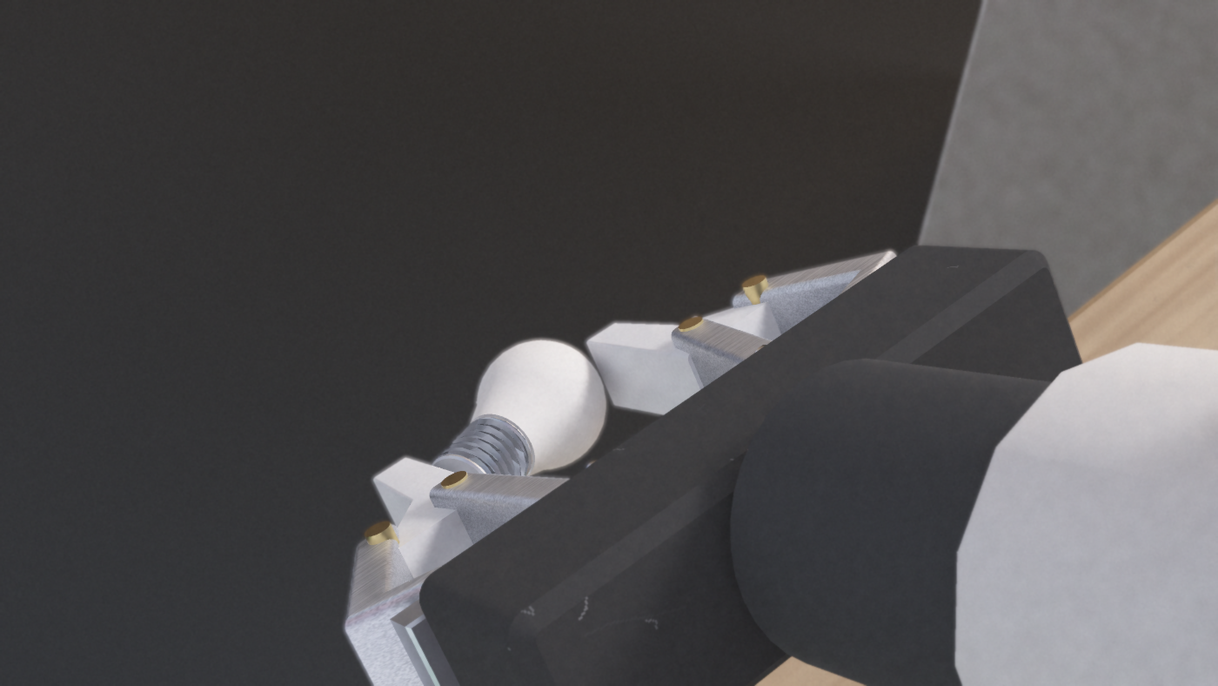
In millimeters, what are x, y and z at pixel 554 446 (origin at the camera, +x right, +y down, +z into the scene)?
(-10, 18, 321)

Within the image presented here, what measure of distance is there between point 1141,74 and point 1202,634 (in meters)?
0.949

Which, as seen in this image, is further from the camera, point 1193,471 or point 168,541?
point 168,541

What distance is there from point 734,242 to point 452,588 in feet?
4.006

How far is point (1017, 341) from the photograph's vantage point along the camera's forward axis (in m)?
0.261

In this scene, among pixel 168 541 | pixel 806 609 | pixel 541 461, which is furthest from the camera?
pixel 168 541

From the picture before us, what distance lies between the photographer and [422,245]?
1.447 metres

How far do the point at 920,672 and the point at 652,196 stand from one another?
50.09 inches

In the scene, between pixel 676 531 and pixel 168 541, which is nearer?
pixel 676 531

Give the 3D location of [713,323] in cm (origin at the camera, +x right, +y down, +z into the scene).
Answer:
(1.8, -0.3, 30.4)

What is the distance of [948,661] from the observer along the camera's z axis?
7.91 inches

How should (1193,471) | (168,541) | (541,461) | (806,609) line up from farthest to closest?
(168,541)
(541,461)
(806,609)
(1193,471)

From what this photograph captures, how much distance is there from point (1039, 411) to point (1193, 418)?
0.063ft

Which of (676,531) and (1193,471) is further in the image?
(676,531)

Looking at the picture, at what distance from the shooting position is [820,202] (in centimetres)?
146.6

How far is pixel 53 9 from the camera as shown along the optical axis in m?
1.571

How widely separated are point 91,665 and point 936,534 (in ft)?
3.821

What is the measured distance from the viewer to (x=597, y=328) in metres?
1.408

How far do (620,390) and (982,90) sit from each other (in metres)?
0.846

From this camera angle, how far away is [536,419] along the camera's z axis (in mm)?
318

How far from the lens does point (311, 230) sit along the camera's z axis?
145.5 cm

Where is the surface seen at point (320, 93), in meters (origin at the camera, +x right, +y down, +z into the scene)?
(-0.245, -0.212, 1.524)

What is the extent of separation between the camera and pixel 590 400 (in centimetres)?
32.4
